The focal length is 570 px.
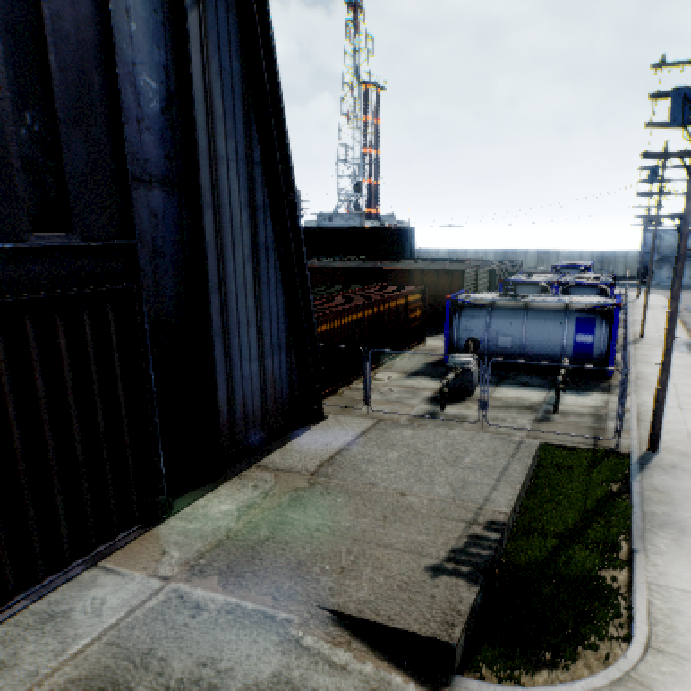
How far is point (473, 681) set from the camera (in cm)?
715

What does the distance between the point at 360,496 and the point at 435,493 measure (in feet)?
5.13

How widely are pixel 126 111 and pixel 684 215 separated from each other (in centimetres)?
1227

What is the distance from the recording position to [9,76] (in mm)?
8193

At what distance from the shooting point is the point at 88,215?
30.2ft

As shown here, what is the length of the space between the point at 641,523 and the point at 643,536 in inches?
20.9

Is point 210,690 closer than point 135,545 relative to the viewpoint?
Yes

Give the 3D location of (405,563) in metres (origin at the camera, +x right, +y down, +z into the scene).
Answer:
(0.99, 3.59, 9.07)

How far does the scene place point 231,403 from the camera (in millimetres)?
13004

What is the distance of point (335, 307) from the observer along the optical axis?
22405mm

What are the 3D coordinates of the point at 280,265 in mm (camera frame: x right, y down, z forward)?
(-1578, -1886, 14436)

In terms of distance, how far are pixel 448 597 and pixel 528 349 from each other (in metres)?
16.8

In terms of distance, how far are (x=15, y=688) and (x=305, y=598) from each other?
370 centimetres

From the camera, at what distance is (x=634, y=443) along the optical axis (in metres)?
15.4

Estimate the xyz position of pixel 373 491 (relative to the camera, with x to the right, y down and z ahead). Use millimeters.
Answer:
(596, 3092, 11726)

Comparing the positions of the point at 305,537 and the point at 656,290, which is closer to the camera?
the point at 305,537

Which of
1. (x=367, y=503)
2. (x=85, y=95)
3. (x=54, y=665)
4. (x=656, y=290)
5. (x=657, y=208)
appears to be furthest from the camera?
(x=656, y=290)

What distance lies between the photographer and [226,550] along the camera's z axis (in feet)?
31.5

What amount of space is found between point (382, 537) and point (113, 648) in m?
4.52

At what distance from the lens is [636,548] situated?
10.2 metres

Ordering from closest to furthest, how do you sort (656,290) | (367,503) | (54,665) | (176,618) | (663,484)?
(54,665) → (176,618) → (367,503) → (663,484) → (656,290)

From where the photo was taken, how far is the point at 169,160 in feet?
35.8

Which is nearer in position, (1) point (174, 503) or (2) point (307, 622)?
(2) point (307, 622)
